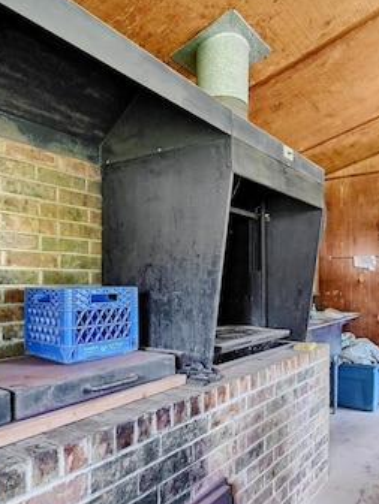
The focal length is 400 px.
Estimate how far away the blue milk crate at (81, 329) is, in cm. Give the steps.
Opposite edges: (23, 324), (139, 324)
True size ≈ 39.0 cm
Size in the image = 139 − 23 = 116 px
Distance from the camera = focal length × true size ÷ size in the image = 400 × 39.0 ÷ 116 = 134.5 cm
